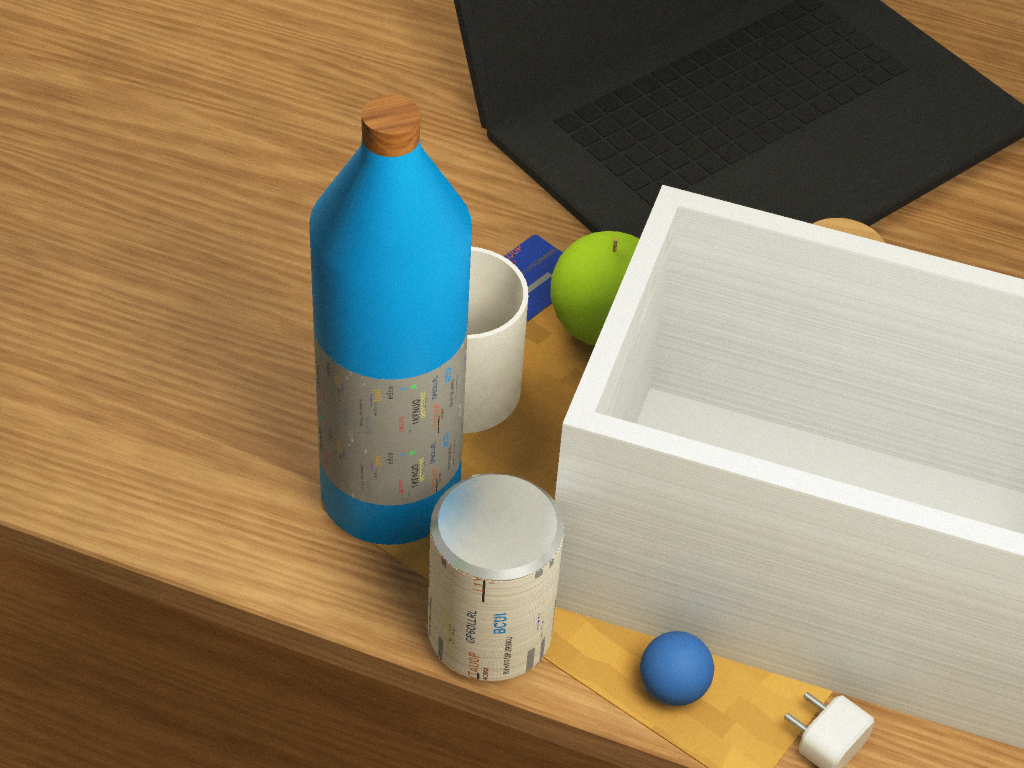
Question: Guess how far the laptop at (728, 104) is from the lens. In metres, please. Roughly is fine. Return JSON.
Answer: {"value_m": 1.5}

Question: Give an estimate of the distance between the laptop at (728, 104) and the bottle at (389, 330). In metres, please. Roughly is fine. Return JSON.
Answer: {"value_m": 0.5}

Question: Estimate how far from the lens the charger at (833, 732) is. In metres, please. Roughly is fine. Return JSON.
Answer: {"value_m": 1.1}

Question: State how much farther from the camera the surface at (551, 326) is than the ball at (677, 668). In metres, please. Roughly is fine. Return JSON.
Answer: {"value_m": 0.2}

Question: What's the distance from my viewpoint to the bottle at (389, 330), in metres? Roughly is fine. Return JSON.
Answer: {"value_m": 1.1}

Question: Camera-to-surface at (489, 467) range, in metres? Roughly is fine. Return JSON.
Answer: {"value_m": 1.2}

